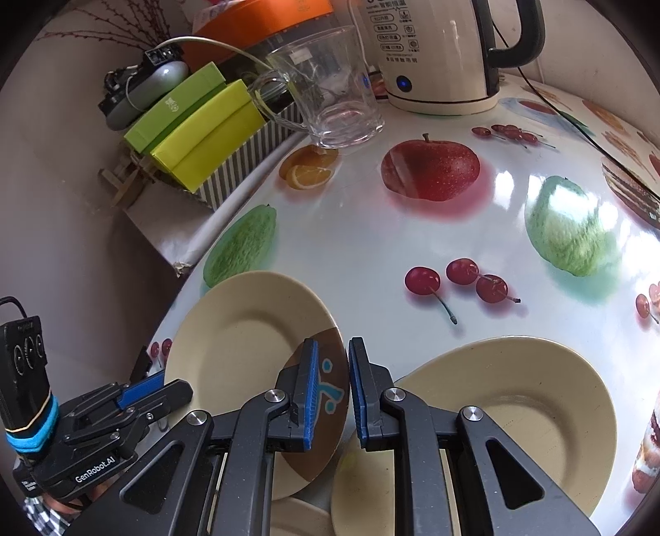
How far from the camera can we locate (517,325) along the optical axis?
10.7 centimetres

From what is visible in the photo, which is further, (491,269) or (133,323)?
(133,323)

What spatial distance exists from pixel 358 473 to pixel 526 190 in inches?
8.21

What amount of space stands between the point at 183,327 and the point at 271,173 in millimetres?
181

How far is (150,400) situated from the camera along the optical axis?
0.121 m

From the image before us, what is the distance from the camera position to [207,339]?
16.8cm

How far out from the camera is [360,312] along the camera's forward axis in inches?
5.76

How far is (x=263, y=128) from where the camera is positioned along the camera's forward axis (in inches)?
10.30

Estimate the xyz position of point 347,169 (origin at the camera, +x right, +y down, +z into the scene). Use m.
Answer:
(0.016, -0.097, 0.210)

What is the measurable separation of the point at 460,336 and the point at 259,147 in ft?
0.954

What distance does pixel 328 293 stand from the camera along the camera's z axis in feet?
0.526

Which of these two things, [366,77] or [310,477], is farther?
[366,77]

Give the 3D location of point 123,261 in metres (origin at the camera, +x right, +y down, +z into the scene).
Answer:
(-0.746, -0.065, 0.690)

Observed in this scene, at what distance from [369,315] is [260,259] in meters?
0.102

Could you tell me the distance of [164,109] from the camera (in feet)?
0.691

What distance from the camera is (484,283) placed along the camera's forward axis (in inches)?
4.91

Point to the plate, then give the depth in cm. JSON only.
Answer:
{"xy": [248, 342], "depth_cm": 15.5}
